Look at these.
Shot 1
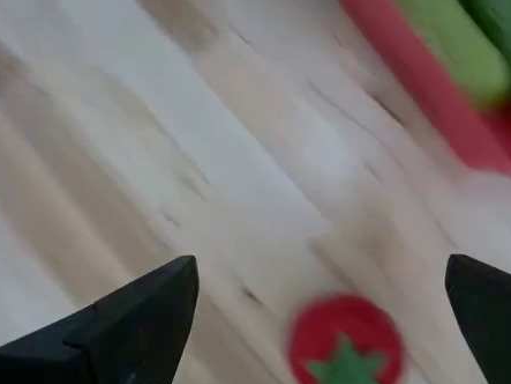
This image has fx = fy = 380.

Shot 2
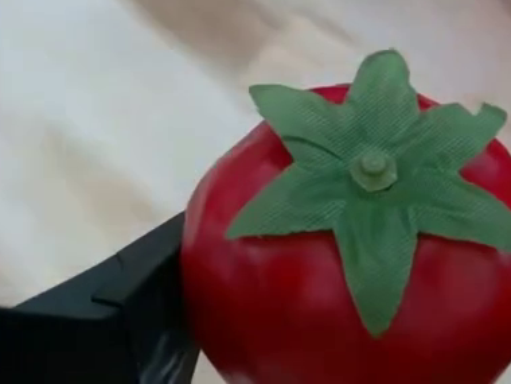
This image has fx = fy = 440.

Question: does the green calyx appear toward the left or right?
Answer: Right.

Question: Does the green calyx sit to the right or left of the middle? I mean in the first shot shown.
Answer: Right.

